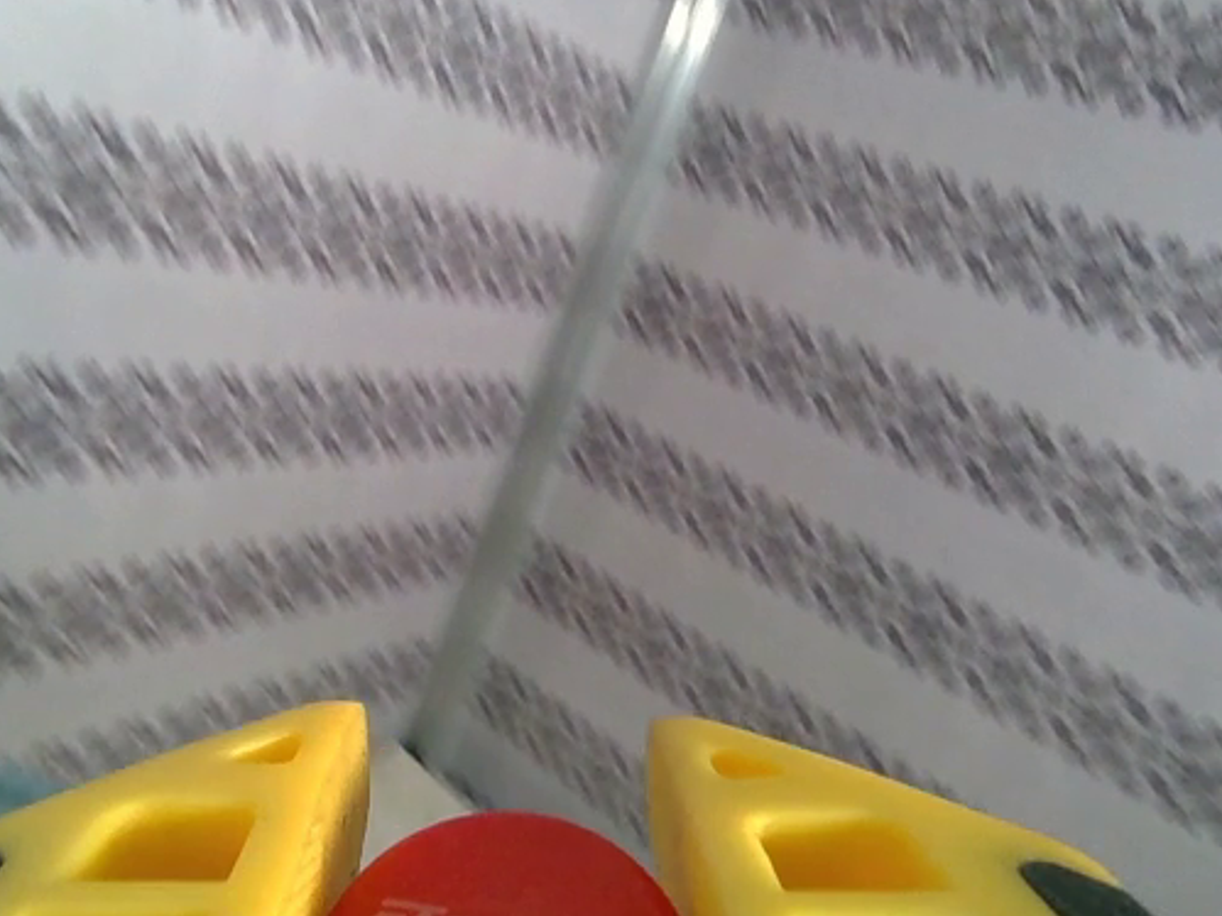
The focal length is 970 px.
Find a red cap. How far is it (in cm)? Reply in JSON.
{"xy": [486, 897], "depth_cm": 7.2}
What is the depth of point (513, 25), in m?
0.663
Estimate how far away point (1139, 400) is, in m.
0.612
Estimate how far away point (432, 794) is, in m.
0.868
